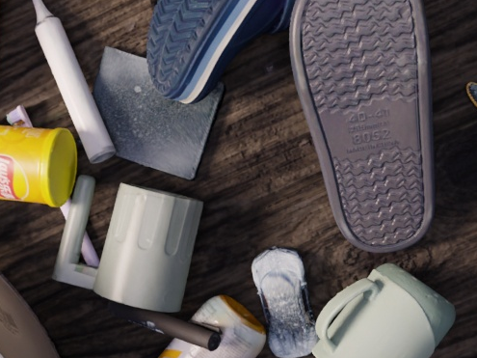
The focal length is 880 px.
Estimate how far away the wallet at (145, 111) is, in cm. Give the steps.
Endpoints: (92, 91), (210, 131)
Actual size ~ 11.6 cm
Size in the image = sqrt((210 - 92)**2 + (131 - 91)**2) = 125 px
Depth = focal length * actual size / size in the image = 880 * 11.6 / 125 = 81.7 cm
